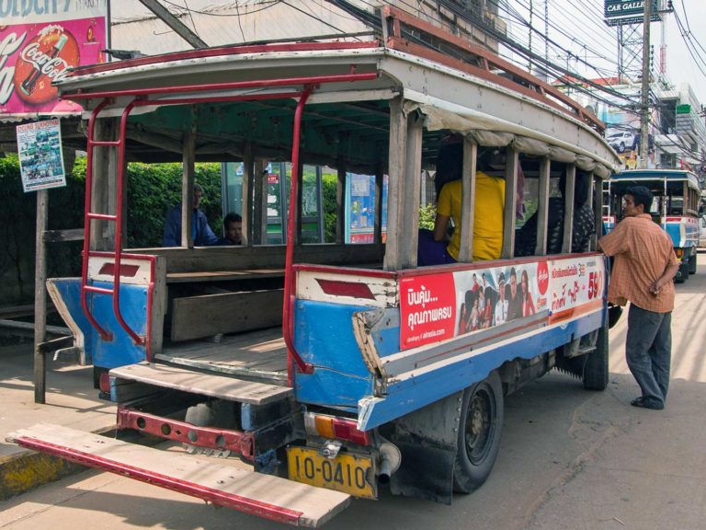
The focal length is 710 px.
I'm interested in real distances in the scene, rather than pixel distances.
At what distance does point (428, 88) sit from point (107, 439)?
255 cm

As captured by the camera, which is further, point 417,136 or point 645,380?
point 645,380

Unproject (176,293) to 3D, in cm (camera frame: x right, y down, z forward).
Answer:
(-130, 21, 517)

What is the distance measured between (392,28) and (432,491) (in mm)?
2479

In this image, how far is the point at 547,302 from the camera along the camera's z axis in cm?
547

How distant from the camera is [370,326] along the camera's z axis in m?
3.17

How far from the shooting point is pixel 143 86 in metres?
4.07

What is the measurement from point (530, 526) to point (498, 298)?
1.36 m

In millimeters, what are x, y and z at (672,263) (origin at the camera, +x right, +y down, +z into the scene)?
(2934, -13, 6625)

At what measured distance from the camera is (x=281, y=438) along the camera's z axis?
3562mm

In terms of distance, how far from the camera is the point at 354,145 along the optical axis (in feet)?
24.1

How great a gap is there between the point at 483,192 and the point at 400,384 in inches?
79.7

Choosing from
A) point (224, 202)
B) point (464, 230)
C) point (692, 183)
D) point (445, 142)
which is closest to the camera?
point (464, 230)

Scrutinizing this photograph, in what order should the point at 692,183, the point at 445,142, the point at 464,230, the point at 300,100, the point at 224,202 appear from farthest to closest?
the point at 692,183, the point at 224,202, the point at 445,142, the point at 464,230, the point at 300,100

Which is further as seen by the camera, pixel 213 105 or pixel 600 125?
pixel 600 125

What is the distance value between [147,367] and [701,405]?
530 cm

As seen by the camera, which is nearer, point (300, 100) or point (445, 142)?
point (300, 100)

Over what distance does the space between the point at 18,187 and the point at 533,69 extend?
10607 millimetres

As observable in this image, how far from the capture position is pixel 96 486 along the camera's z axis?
180 inches

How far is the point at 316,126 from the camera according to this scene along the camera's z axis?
6.56 metres

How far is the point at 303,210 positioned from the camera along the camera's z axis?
29.7 feet

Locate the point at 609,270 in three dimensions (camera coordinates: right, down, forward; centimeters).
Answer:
(263, 6, 739)

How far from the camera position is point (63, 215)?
27.7ft
